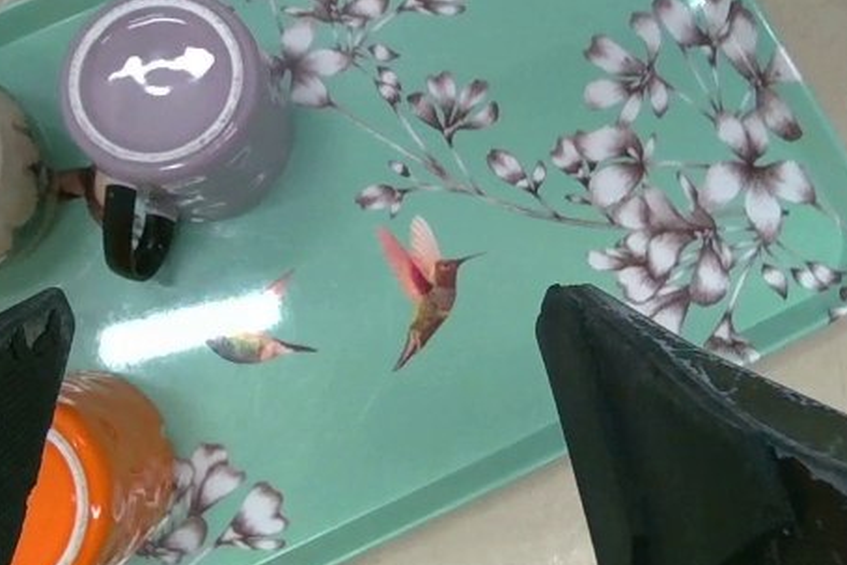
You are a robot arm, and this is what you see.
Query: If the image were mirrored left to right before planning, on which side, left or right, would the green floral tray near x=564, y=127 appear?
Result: left
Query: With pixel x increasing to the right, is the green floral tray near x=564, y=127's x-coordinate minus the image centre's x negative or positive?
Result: positive
